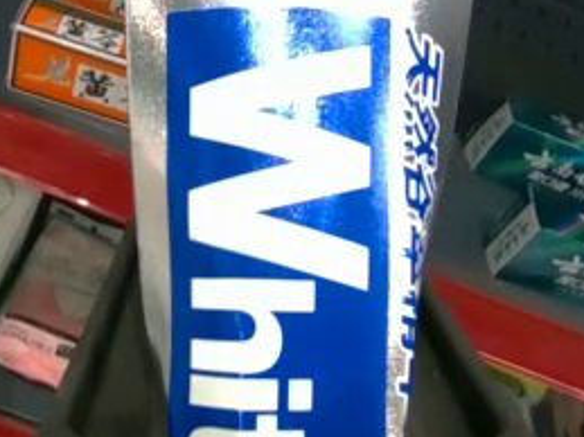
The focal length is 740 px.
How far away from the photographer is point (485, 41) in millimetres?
686

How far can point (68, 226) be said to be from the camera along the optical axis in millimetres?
826

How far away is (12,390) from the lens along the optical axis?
0.72 metres

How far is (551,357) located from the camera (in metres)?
0.46

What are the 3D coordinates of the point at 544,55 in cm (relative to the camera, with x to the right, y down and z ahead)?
(21.4, -14.1, 68.6)

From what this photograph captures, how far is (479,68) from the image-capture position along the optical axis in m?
0.69

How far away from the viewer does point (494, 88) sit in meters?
0.70

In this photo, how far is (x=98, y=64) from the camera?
1.278ft

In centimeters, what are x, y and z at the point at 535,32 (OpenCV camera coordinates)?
(20.2, -15.8, 67.4)

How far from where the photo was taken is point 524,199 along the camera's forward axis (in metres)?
0.45

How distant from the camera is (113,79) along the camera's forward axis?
0.40 meters

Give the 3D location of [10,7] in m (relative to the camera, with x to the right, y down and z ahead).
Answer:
(-0.178, -0.132, 0.448)
